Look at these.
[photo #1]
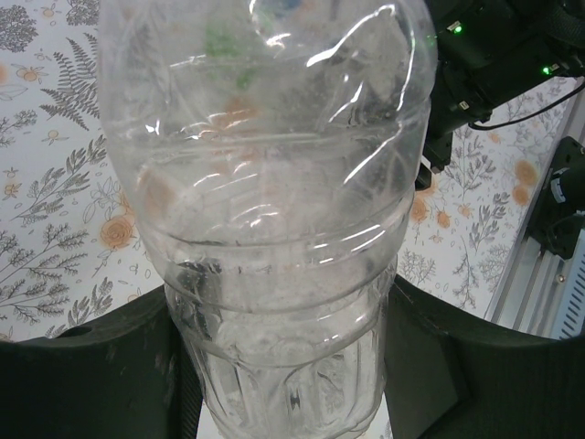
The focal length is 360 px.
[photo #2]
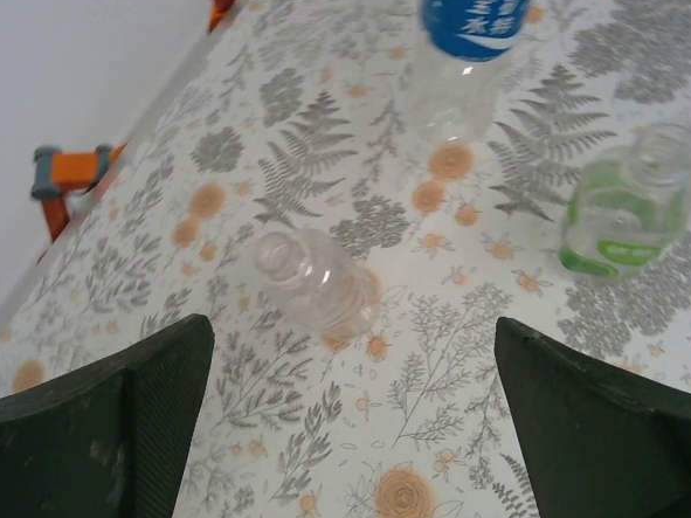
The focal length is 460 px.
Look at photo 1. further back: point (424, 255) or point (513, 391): Point (424, 255)
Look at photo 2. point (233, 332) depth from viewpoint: 43.0 cm
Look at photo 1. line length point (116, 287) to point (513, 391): 32.8 cm
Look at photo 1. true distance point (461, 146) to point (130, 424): 51.3 cm
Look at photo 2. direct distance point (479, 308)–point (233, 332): 22.5 cm
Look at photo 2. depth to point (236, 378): 41.5 cm
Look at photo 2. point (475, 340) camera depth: 37.1 cm
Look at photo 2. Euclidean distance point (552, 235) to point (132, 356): 35.6 cm
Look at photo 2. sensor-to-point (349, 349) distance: 39.6 cm
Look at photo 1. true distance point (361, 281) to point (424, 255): 36.7 cm
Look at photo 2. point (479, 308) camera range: 37.8 cm
